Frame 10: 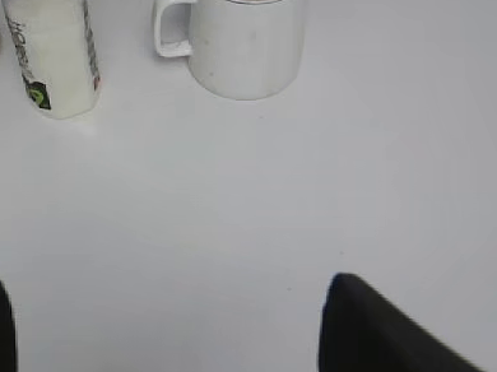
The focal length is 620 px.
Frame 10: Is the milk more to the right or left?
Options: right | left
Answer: left
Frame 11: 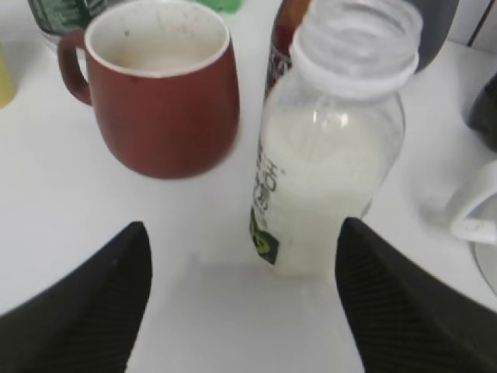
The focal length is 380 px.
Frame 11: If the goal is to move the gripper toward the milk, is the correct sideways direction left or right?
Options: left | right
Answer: right
